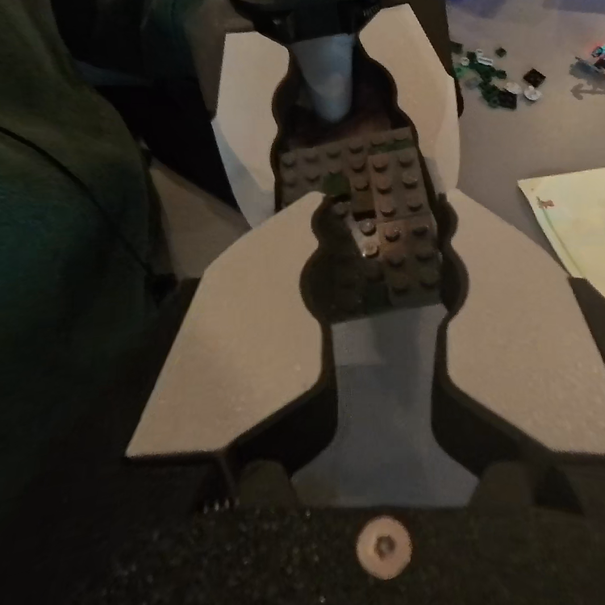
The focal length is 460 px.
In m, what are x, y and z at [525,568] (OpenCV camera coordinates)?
(0.024, 0.027, 0.050)

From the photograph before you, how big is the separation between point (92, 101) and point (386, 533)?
0.277m

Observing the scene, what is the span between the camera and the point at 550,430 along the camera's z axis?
64 millimetres

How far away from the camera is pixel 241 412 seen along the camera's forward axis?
0.074m

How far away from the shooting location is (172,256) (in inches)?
12.04

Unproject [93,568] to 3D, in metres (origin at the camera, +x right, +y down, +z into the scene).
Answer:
(-0.022, 0.028, 0.062)

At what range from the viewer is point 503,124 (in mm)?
345

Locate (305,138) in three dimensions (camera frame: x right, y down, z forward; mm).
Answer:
(3, -86, 227)

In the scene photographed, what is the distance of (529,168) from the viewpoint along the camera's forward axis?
329mm

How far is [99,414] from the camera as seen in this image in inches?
3.06

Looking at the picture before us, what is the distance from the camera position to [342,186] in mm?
146

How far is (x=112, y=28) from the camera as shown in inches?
12.45

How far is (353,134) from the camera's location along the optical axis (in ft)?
0.717
